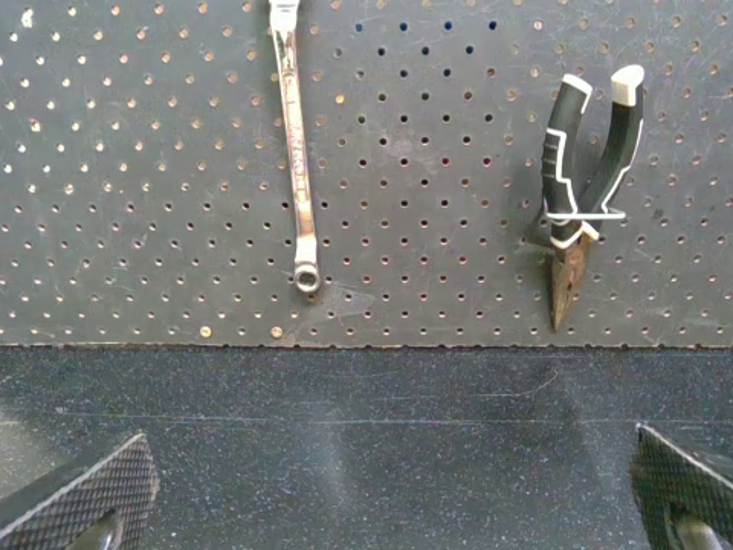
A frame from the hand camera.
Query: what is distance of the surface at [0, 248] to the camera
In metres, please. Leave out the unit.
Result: 0.35
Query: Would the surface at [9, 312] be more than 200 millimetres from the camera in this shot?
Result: yes
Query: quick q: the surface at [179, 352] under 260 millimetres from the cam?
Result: no
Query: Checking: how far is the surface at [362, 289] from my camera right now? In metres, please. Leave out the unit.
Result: 0.35
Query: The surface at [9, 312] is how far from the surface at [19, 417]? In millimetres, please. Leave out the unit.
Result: 95
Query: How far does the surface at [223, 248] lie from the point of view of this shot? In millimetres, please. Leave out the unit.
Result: 343
